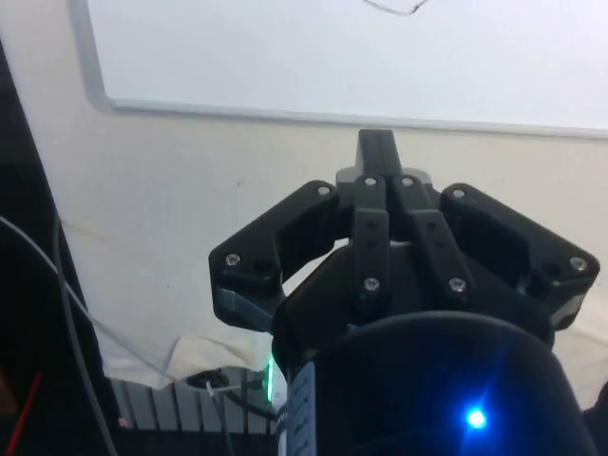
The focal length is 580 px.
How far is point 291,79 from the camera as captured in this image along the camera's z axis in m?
0.574

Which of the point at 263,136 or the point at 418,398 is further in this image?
the point at 263,136

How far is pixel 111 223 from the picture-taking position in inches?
28.45

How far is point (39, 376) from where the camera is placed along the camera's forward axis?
106.6 cm

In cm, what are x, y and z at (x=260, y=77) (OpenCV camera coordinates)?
(-4.4, -15.9, 57.3)

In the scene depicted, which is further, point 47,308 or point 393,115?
point 47,308

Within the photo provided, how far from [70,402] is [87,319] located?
265 mm

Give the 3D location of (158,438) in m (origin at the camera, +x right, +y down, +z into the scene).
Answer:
(-0.260, 0.353, 1.026)

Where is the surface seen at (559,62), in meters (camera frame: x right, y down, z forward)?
(0.241, -0.168, 0.555)

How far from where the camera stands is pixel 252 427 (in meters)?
1.019

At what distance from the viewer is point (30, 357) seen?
1062 mm

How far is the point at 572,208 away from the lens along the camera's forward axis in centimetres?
67.7

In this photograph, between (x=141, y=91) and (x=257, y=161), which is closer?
(x=141, y=91)

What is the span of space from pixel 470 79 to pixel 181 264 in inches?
16.79

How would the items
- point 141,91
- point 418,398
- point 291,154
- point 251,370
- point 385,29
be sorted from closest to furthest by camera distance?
point 418,398 → point 385,29 → point 141,91 → point 291,154 → point 251,370

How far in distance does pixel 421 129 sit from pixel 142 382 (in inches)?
23.88

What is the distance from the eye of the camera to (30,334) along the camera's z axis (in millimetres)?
1019

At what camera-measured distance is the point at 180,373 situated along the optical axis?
35.83 inches

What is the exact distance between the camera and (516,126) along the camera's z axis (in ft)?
1.989

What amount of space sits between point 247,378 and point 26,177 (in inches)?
17.29

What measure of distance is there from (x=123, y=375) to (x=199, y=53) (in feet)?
1.881

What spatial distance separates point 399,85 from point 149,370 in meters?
0.609

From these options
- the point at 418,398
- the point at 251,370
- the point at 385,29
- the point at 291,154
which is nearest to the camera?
the point at 418,398
